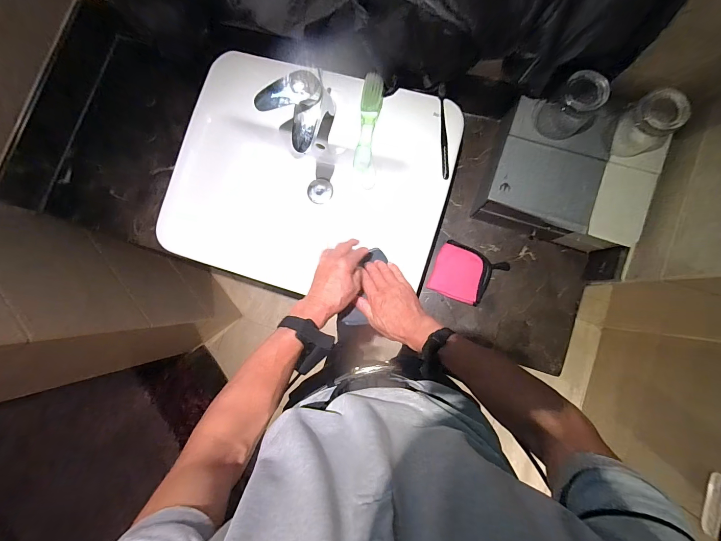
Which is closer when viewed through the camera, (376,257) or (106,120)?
(376,257)

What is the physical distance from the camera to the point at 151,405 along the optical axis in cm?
126.1

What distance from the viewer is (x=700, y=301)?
0.893 m

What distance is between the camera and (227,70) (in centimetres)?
64.7

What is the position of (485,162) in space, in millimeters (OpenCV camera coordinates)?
(254, -221, 656)

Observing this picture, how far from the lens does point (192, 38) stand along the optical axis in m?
0.640

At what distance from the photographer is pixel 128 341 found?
1004 millimetres

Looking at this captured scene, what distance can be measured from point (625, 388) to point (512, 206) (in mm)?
933

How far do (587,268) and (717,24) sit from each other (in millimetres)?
378

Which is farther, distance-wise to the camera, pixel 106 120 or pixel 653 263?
pixel 106 120

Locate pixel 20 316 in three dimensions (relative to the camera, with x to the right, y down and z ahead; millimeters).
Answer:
(-642, 86, 592)

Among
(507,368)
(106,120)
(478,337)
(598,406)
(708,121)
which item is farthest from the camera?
(598,406)

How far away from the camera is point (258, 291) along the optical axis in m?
1.339

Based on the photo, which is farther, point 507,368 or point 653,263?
point 653,263

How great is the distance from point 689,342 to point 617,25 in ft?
2.955

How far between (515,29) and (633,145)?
0.270 metres

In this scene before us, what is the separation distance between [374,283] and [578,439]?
345 millimetres

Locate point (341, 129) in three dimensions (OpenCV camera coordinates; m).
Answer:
(-0.041, -0.302, 0.683)

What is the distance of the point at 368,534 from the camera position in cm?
19.5

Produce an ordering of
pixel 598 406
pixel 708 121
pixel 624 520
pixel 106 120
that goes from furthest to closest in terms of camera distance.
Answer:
pixel 598 406, pixel 106 120, pixel 708 121, pixel 624 520

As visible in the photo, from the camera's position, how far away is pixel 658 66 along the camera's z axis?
0.504 meters

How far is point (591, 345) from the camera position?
120.8cm

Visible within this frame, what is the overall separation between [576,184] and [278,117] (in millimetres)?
591
